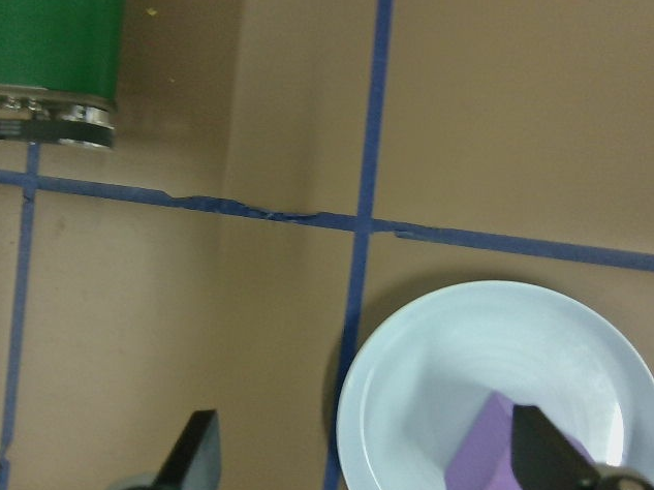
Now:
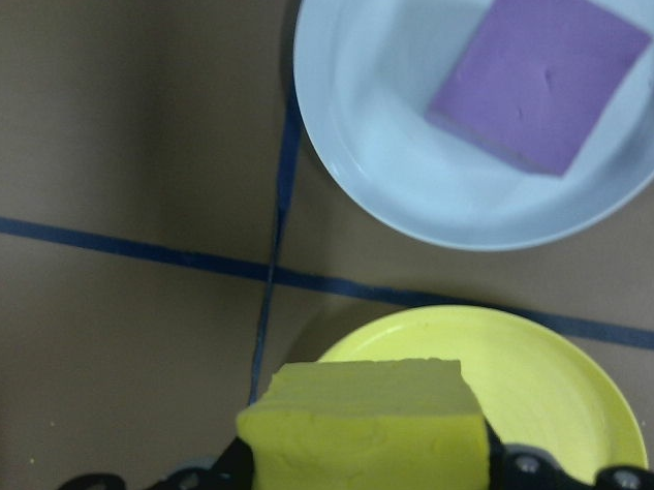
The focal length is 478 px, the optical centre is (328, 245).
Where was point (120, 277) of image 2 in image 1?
out of view
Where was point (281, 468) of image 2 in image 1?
out of view
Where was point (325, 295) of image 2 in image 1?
out of view
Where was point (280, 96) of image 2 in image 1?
[324, 439]
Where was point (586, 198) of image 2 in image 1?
out of view
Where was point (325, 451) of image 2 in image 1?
out of view
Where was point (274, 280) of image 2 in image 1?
out of view
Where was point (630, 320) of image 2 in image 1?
out of view
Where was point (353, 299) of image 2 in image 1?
out of view
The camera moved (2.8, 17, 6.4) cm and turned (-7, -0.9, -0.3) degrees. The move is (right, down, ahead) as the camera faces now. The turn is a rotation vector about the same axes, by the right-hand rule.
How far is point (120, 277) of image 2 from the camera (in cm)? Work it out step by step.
In image 1: out of view, so can't triangulate
Depth by eye ≈ 29.4 cm
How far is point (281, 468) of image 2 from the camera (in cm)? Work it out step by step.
In image 1: out of view, so can't triangulate
Depth by eye ≈ 12.0 cm
